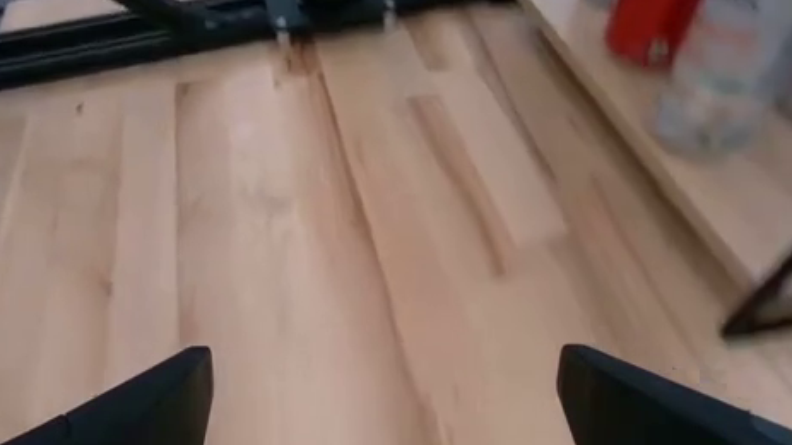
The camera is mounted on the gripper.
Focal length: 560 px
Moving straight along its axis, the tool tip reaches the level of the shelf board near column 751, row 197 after 23 cm.
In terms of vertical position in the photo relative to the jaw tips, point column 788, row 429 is further down.
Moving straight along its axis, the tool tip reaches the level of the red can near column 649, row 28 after 32 cm.
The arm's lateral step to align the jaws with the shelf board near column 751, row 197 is 24 cm to the right.
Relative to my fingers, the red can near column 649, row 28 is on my right.
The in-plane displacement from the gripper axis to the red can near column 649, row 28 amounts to 21 cm to the right and 8 cm up.
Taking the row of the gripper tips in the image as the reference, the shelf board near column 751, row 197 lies above it.
